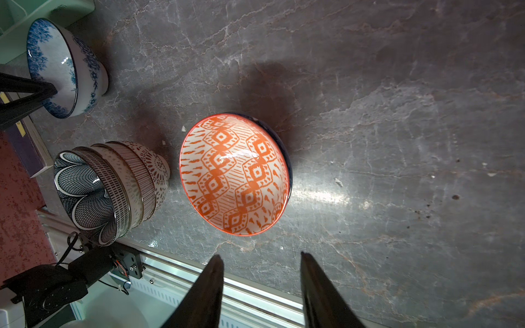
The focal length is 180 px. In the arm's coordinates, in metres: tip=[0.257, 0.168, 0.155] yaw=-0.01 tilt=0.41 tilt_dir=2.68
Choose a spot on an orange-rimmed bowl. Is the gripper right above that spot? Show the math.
Orange-rimmed bowl: pixel (234, 169)
Where the gripper would land: (291, 198)
Error right in the image ≈ -0.082 m
Error up in the image ≈ 0.001 m
Image right, in the arm's axes = (cos(yaw), sin(yaw)) = (cos(-0.01), sin(-0.01)) = (1.000, -0.010)
Image up, in the arm's axes = (-sin(yaw), cos(yaw)) = (0.010, 1.000)
Move = error right · image right + error up · image up = -0.082 · (1.000, -0.010) + 0.001 · (0.010, 1.000) = (-0.082, 0.002) m
Goal = tip + move = (0.257, 0.168) + (-0.082, 0.002) = (0.175, 0.170) m
Length of the move = √((-0.082)² + 0.002²) = 0.082 m
Lined up (within 0.02 m)? 0.082 ≥ 0.02, so no
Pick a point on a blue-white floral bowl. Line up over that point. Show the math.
Blue-white floral bowl: pixel (63, 63)
Where the gripper would land: (291, 198)
Error right in the image ≈ -0.367 m
Error up in the image ≈ 0.126 m
Image right, in the arm's axes = (cos(yaw), sin(yaw)) = (cos(-0.01), sin(-0.01)) = (1.000, -0.010)
Image up, in the arm's axes = (-sin(yaw), cos(yaw)) = (0.010, 1.000)
Move = error right · image right + error up · image up = -0.367 · (1.000, -0.010) + 0.126 · (0.010, 1.000) = (-0.366, 0.130) m
Goal = tip + move = (0.257, 0.168) + (-0.366, 0.130) = (-0.109, 0.298) m
Length of the move = √((-0.366)² + 0.130²) = 0.388 m
Lined up before the move (within 0.02 m)? 0.388 ≥ 0.02, so no
